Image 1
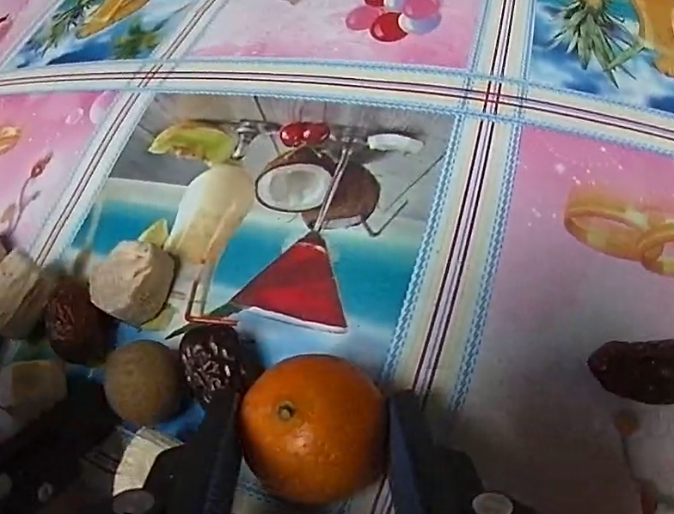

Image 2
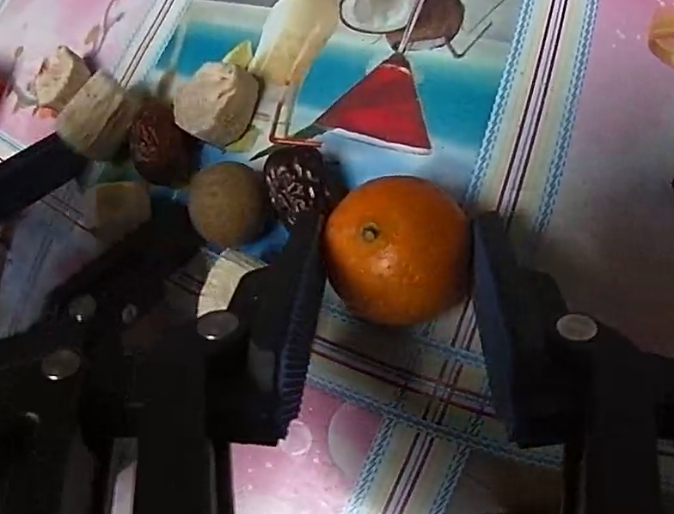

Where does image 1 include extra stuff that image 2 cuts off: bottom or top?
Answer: Top
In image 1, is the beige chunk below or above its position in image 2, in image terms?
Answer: Below
